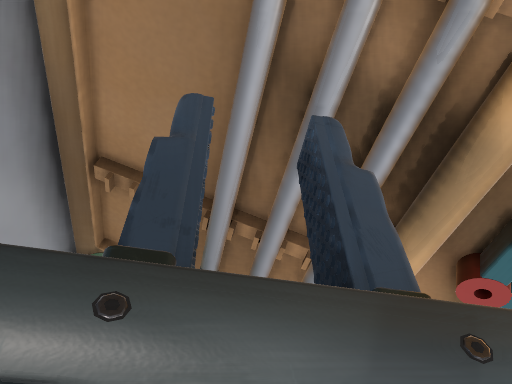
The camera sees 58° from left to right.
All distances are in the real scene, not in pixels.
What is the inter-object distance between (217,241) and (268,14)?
0.620 feet

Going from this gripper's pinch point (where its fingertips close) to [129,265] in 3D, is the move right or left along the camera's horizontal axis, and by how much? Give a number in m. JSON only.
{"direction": "left", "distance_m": 0.018}

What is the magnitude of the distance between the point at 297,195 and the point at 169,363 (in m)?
0.247

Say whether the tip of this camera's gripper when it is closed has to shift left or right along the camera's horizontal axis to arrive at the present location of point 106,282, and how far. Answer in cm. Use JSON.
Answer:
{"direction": "left", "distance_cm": 2.0}

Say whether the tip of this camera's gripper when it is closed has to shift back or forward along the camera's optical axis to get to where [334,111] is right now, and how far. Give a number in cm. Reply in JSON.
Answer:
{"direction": "forward", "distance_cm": 9.6}

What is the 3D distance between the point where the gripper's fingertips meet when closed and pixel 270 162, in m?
0.170

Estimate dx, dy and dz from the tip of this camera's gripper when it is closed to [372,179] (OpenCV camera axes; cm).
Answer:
(3.0, 1.6, -3.0)

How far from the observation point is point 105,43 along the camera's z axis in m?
0.296

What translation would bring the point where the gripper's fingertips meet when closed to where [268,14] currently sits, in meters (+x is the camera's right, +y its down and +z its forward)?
(0.005, -0.064, 0.067)

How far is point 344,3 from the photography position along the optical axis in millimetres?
209

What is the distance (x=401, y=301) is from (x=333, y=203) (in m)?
0.043

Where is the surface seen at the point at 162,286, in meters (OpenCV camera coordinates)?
(-0.013, 0.013, 0.063)

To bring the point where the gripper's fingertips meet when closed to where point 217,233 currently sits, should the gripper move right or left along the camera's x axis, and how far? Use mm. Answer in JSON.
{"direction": "left", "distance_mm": 30}

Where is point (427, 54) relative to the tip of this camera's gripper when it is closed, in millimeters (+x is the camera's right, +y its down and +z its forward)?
(78, -43, 59)

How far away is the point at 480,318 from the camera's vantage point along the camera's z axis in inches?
2.76

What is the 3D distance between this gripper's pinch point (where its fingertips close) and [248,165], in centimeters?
17.9

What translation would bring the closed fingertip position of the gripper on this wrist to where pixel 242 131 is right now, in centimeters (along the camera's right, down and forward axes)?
(-0.8, -1.6, 12.2)

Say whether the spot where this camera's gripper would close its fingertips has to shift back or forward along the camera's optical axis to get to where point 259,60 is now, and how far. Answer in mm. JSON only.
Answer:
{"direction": "forward", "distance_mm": 86}

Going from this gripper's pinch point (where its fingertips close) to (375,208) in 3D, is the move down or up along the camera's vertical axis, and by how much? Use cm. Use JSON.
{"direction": "down", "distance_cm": 2.4}

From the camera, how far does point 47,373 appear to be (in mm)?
50
